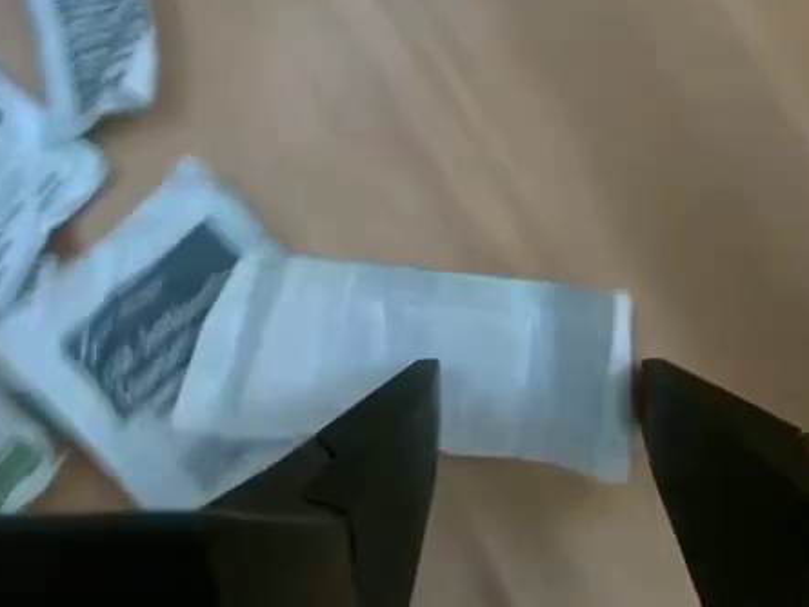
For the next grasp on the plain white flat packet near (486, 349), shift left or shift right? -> Left
